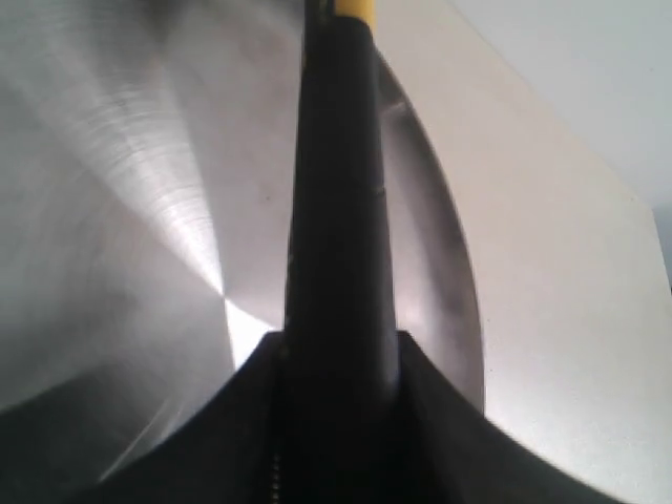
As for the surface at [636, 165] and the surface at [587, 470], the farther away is the surface at [636, 165].
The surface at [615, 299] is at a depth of forty-seven centimetres.
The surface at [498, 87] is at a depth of thirty-seven centimetres.
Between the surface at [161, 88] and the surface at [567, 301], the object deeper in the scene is the surface at [567, 301].
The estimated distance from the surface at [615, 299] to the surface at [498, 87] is twenty-four centimetres.
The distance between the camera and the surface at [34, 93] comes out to thirteen centimetres.
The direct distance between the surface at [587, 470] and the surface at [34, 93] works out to thirty-six centimetres.
